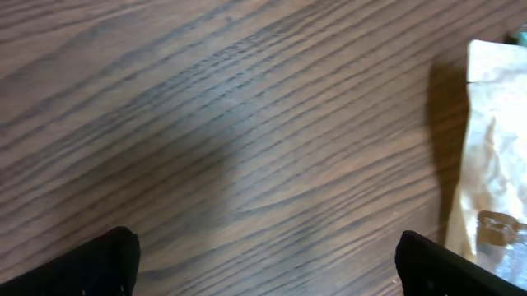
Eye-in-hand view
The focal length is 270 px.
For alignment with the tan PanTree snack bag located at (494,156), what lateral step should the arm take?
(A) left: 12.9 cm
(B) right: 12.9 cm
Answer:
(B) right: 12.9 cm
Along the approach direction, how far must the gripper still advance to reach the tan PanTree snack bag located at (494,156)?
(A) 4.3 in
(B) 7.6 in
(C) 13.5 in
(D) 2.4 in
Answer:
(D) 2.4 in
